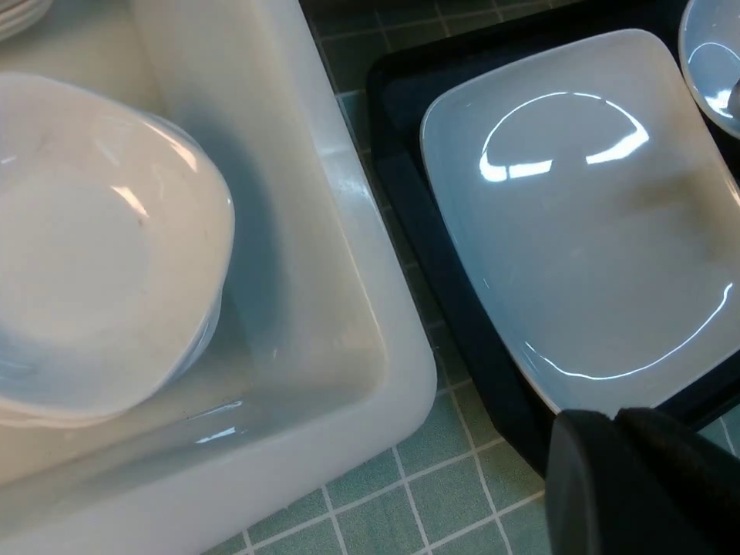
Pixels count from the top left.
<question>Given the spot at (331, 61) and the spot at (68, 203), return the one closer to the camera.</question>
<answer>It's the spot at (68, 203).</answer>
<question>In the actual world, the spot at (210, 124) is how far from the spot at (141, 344)?</question>
<answer>Just about 13.1 cm.</answer>
<question>What depth does the camera see the spot at (668, 368) at?</question>
<answer>That's 47.1 cm.</answer>
